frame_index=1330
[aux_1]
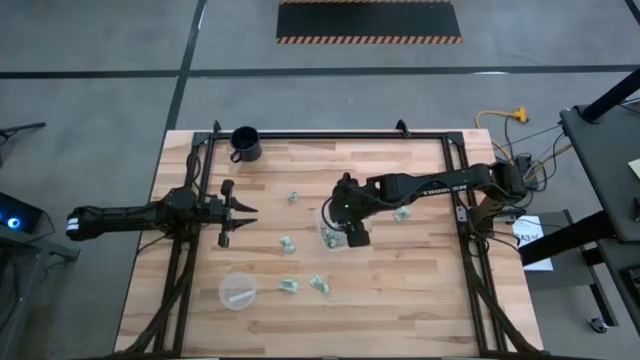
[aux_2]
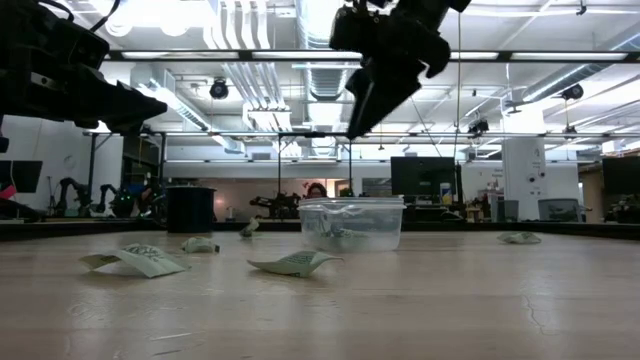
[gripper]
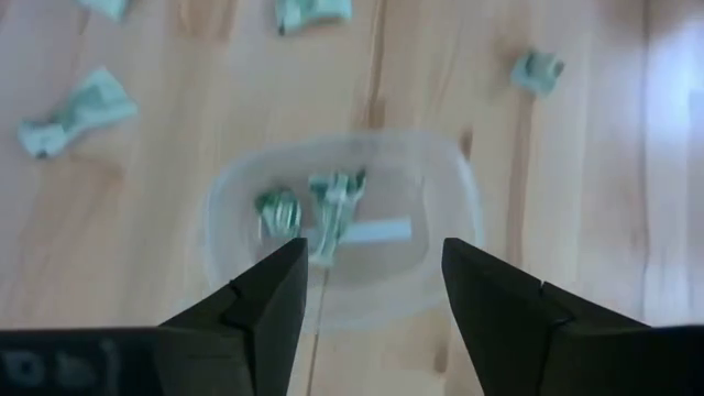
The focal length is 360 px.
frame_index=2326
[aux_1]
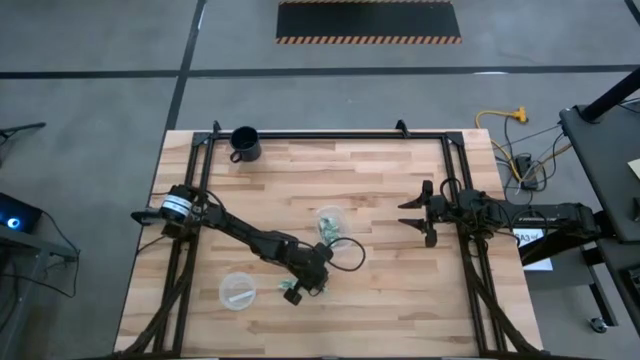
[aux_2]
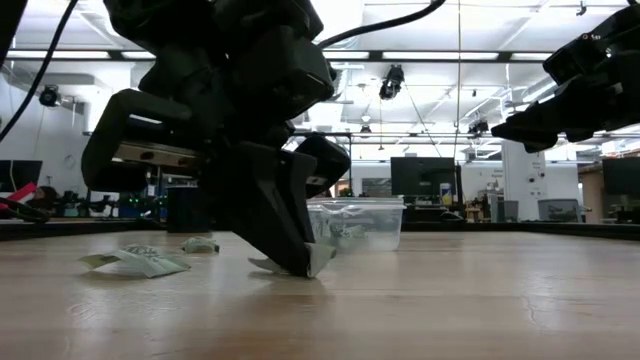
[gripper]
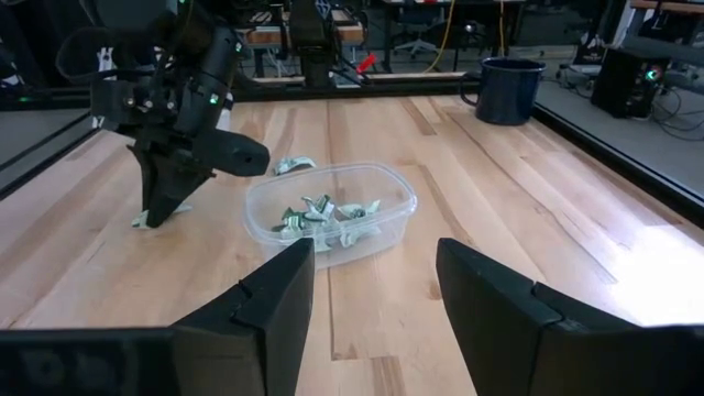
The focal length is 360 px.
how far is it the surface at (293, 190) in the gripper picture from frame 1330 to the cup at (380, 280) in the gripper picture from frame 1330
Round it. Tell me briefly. About 8 cm apart.
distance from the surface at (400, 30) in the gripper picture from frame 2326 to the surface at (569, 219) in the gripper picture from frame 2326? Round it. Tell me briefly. 353 cm
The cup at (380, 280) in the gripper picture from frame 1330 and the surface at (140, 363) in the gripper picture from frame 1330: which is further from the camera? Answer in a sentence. That would be the cup at (380, 280) in the gripper picture from frame 1330.
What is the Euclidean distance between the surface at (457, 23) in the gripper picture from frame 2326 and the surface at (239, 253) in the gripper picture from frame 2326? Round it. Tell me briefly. ~375 cm
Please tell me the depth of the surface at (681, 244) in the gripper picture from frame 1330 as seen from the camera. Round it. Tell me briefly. Roughly 27 cm from the viewpoint.
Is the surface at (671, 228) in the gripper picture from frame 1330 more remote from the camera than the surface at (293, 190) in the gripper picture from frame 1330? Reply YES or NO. YES.
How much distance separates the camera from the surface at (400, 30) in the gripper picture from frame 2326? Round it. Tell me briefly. 347 cm.
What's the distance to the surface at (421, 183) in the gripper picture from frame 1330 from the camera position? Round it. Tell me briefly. Maybe 24 cm.
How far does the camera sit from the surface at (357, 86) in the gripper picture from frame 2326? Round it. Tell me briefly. Looks like 70 cm.
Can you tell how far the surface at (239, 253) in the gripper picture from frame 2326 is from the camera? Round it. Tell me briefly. Maybe 32 cm.
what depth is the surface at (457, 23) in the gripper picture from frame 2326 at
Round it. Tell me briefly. About 345 cm from the camera.
